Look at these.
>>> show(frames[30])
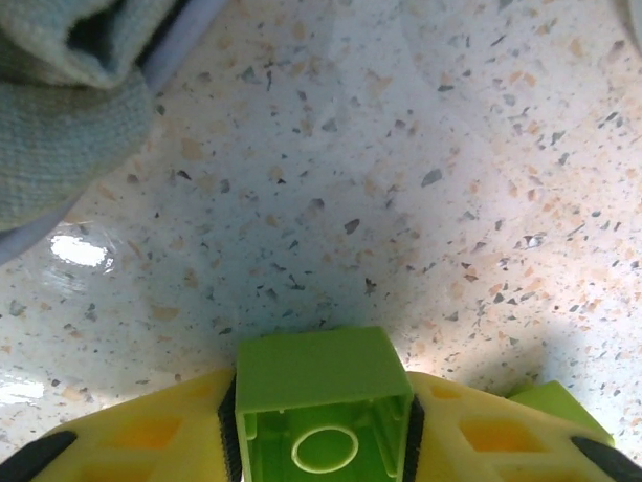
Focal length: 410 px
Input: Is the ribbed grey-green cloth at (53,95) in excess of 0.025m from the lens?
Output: yep
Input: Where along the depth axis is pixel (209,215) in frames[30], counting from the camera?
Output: 0.078m
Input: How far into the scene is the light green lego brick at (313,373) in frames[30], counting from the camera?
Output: 0.077m
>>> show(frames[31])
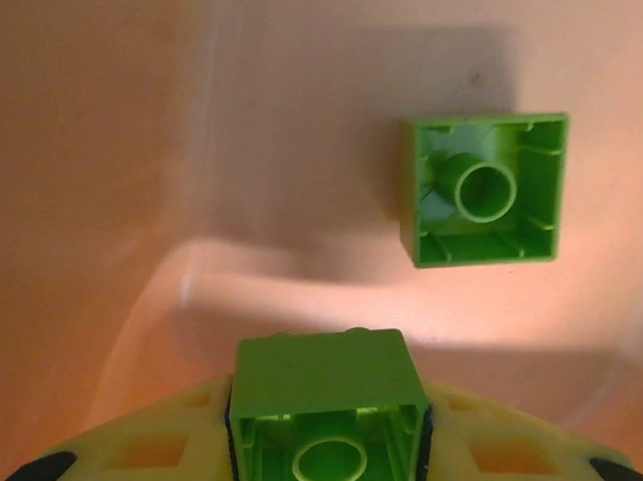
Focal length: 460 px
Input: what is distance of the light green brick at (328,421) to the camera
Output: 0.081m
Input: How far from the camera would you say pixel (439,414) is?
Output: 0.074m
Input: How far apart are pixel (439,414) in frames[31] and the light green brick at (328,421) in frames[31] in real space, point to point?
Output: 0.020m
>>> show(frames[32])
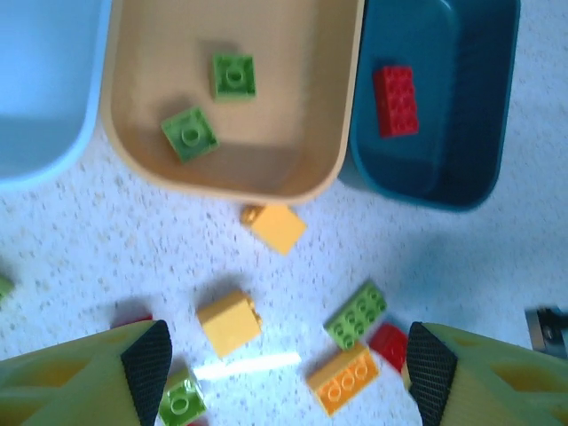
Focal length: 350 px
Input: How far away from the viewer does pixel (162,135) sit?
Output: 0.266m
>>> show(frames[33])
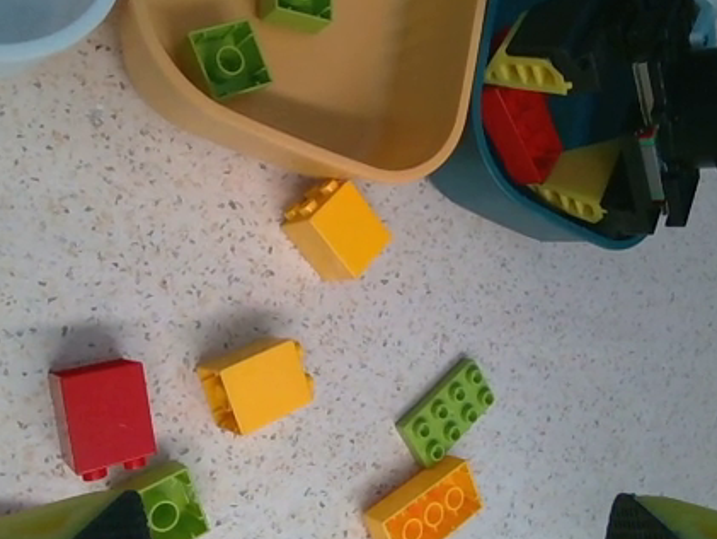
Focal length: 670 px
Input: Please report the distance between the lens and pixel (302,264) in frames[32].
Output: 0.318m
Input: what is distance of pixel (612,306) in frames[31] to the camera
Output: 0.129m
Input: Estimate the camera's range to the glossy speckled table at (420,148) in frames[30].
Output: 0.079m
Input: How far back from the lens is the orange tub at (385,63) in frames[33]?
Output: 0.377m
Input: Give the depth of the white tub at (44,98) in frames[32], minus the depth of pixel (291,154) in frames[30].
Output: 0.162m
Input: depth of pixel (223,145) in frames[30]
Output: 0.073m
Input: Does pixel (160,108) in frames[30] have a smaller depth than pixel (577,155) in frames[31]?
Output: yep
